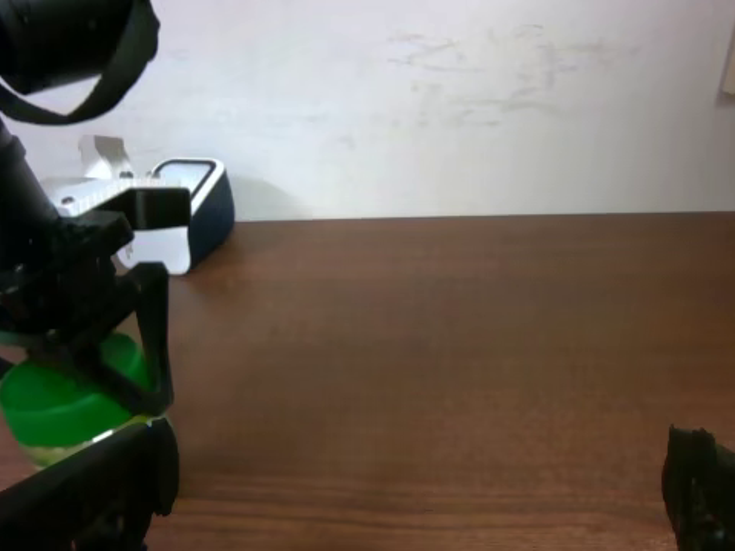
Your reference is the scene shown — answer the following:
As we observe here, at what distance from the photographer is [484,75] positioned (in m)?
0.542

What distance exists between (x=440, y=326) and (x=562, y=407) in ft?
0.412

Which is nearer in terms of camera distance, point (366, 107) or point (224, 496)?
point (224, 496)

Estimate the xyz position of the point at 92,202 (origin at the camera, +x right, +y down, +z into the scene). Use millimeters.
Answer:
(-141, -38, 267)

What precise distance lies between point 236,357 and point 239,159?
30.1 cm

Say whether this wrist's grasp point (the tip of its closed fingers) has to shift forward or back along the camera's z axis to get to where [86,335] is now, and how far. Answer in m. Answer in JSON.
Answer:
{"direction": "forward", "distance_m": 0.126}

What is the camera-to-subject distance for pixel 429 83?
21.73 inches

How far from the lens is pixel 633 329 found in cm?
39.5

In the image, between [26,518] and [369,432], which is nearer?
[26,518]

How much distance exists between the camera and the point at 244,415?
0.347 meters

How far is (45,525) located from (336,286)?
423 mm

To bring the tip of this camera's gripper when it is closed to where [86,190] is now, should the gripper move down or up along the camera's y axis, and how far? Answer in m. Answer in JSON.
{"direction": "up", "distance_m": 0.081}

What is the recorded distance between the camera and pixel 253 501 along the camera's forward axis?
0.287m

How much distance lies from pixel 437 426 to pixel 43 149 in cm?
60.1

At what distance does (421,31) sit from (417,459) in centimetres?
43.8

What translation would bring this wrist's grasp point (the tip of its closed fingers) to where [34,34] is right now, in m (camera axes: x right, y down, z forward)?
(-0.135, -0.127, 0.105)

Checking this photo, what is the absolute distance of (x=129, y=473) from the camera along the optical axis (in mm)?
88

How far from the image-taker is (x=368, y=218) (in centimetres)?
63.9

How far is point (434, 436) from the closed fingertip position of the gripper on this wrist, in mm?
235

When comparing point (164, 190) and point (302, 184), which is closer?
point (164, 190)

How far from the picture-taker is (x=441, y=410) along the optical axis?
334 mm

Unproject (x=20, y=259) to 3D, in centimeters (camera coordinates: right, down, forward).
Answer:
(-14.4, -0.7, 21.7)

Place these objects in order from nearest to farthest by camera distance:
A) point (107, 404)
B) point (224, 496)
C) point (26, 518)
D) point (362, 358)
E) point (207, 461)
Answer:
point (26, 518) → point (107, 404) → point (224, 496) → point (207, 461) → point (362, 358)

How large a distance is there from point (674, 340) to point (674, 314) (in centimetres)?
3.9

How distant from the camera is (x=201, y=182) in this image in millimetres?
552

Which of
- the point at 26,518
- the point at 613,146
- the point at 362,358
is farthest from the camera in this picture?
the point at 613,146

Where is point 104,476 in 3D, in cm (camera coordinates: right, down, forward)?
(-4.1, 3.2, 8.2)
